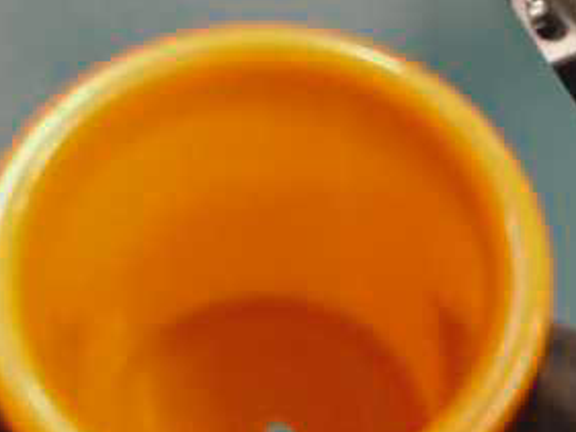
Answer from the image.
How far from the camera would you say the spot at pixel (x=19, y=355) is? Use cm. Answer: 11.6 centimeters
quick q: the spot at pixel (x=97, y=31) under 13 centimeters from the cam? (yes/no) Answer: no
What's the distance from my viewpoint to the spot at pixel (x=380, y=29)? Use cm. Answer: 26.1 centimeters
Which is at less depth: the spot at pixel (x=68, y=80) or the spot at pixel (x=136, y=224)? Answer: the spot at pixel (x=136, y=224)
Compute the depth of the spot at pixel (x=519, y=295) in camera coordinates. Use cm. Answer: 12.0 centimeters
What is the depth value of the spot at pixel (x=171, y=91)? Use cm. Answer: 13.8 centimeters
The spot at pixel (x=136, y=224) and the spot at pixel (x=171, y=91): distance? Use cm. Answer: 1.8 centimeters
